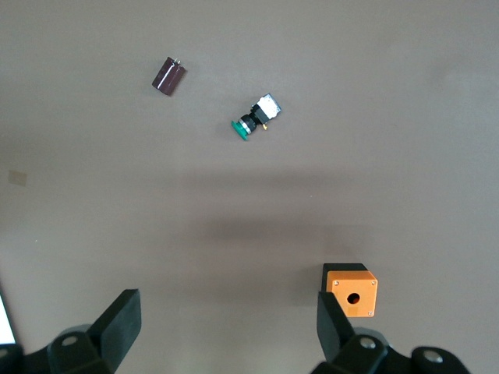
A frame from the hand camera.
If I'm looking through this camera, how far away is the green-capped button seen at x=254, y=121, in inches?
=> 19.2 in
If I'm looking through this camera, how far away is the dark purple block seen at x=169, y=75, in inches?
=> 18.4 in
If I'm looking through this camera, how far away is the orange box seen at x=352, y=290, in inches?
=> 20.0 in
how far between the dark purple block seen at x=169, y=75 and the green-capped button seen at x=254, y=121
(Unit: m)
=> 0.150 m
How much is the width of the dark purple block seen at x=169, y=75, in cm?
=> 3.3 cm
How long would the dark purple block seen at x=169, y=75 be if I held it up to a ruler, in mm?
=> 54 mm
